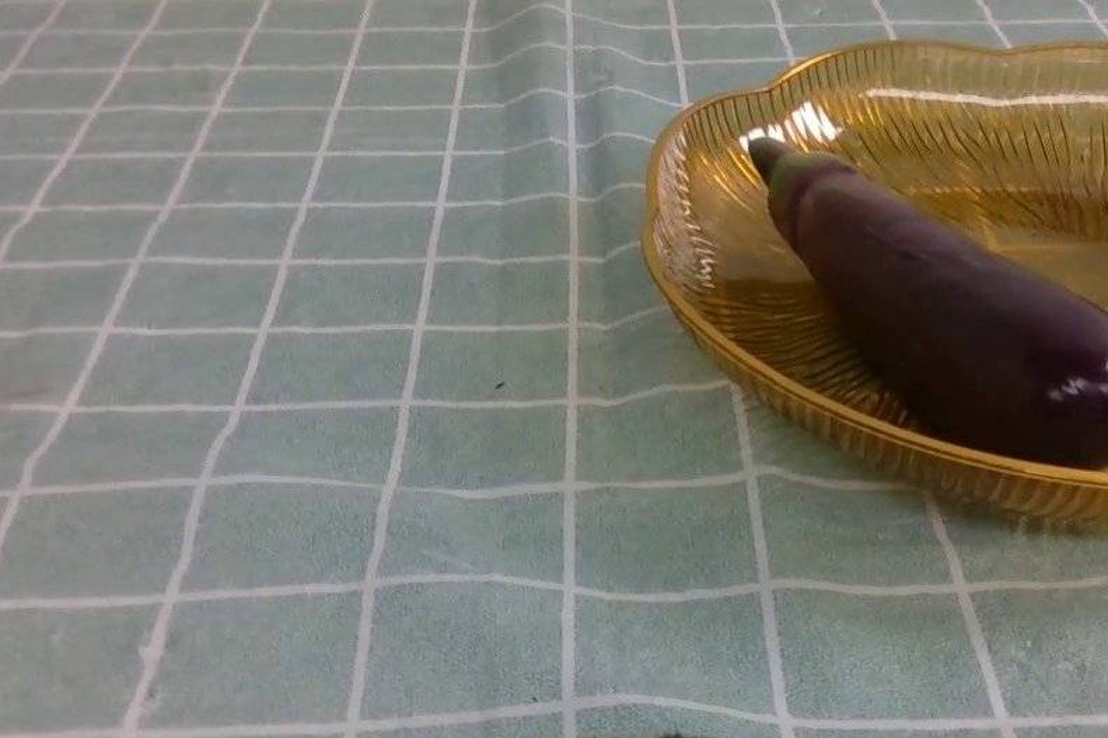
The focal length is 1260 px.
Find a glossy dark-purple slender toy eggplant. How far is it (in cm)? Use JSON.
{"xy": [1005, 359], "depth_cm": 30.6}
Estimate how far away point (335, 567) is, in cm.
30.1
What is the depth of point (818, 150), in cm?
40.4
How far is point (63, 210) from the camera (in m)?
0.424
